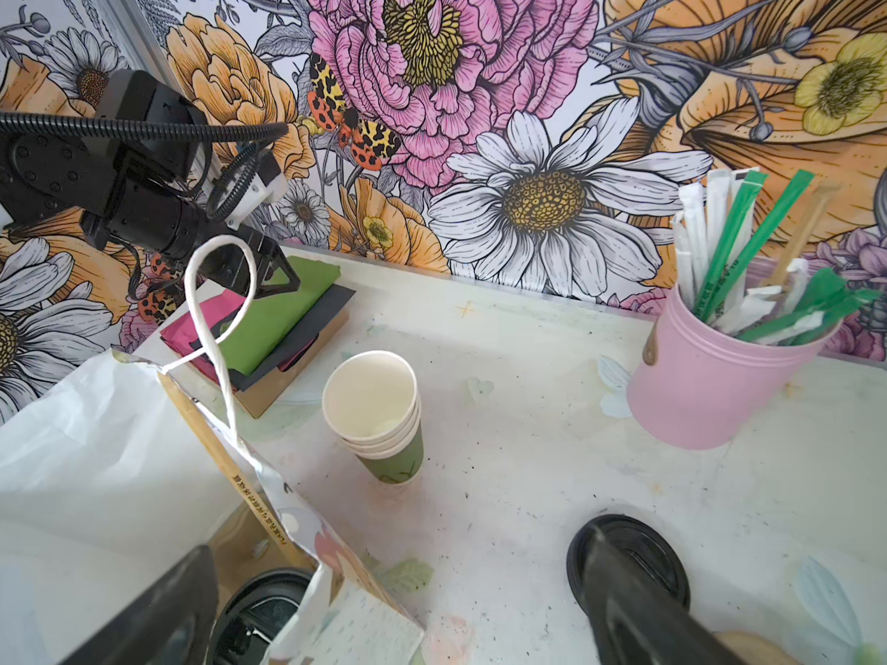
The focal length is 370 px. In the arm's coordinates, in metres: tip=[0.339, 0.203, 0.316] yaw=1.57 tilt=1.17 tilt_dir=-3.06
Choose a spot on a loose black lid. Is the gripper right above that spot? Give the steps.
Loose black lid: pixel (652, 549)
Going straight down, the gripper lands at: (463, 647)
Gap right in the image ≈ 0.168 m
Gap up in the image ≈ 0.058 m
Image right, in the arm's axes = (cos(yaw), sin(yaw)) = (cos(1.57), sin(1.57)) = (0.001, 1.000)
Image up, in the arm's axes = (-sin(yaw), cos(yaw)) = (-1.000, 0.001)
Move = gap right * image right + gap up * image up = 0.168 * (0.001, 1.000) + 0.058 * (-1.000, 0.001) = (-0.058, 0.168) m
New position = tip + move = (0.339, 0.203) + (-0.058, 0.168) = (0.281, 0.371) m
Length of the move = sqrt((-0.058)^2 + 0.168^2) = 0.178 m
Lined up (within 0.02 m)? 0.178 >= 0.02, so no
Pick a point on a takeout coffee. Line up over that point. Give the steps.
Takeout coffee: pixel (261, 610)
Going straight down, the gripper lands at: (463, 647)
Gap right in the image ≈ -0.113 m
Gap up in the image ≈ 0.012 m
Image right, in the arm's axes = (cos(yaw), sin(yaw)) = (cos(1.57), sin(1.57)) = (0.001, 1.000)
Image up, in the arm's axes = (-sin(yaw), cos(yaw)) = (-1.000, 0.001)
Move = gap right * image right + gap up * image up = -0.113 * (0.001, 1.000) + 0.012 * (-1.000, 0.001) = (-0.012, -0.113) m
New position = tip + move = (0.339, 0.203) + (-0.012, -0.113) = (0.327, 0.090) m
Length of the move = sqrt((-0.012)^2 + (-0.113)^2) = 0.114 m
Lined up already (within 0.02 m)? 0.114 >= 0.02, so no
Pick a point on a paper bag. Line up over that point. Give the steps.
Paper bag: pixel (80, 460)
Going straight down, the gripper lands at: (463, 647)
Gap right in the image ≈ -0.232 m
Gap up in the image ≈ 0.088 m
Image right, in the arm's axes = (cos(yaw), sin(yaw)) = (cos(1.57), sin(1.57)) = (0.001, 1.000)
Image up, in the arm's axes = (-sin(yaw), cos(yaw)) = (-1.000, 0.001)
Move = gap right * image right + gap up * image up = -0.232 * (0.001, 1.000) + 0.088 * (-1.000, 0.001) = (-0.088, -0.232) m
New position = tip + move = (0.339, 0.203) + (-0.088, -0.232) = (0.251, -0.029) m
Length of the move = sqrt((-0.088)^2 + (-0.232)^2) = 0.248 m
Lined up already (within 0.02 m)? 0.248 >= 0.02, so no
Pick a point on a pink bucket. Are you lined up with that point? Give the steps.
Pink bucket: pixel (708, 385)
Going straight down, the gripper lands at: (463, 647)
Gap right in the image ≈ 0.237 m
Gap up in the image ≈ 0.162 m
Image right, in the arm's axes = (cos(yaw), sin(yaw)) = (cos(1.57), sin(1.57)) = (0.001, 1.000)
Image up, in the arm's axes = (-sin(yaw), cos(yaw)) = (-1.000, 0.001)
Move = gap right * image right + gap up * image up = 0.237 * (0.001, 1.000) + 0.162 * (-1.000, 0.001) = (-0.162, 0.237) m
New position = tip + move = (0.339, 0.203) + (-0.162, 0.237) = (0.177, 0.440) m
Length of the move = sqrt((-0.162)^2 + 0.237^2) = 0.287 m
Lined up (within 0.02 m)? 0.287 >= 0.02, so no
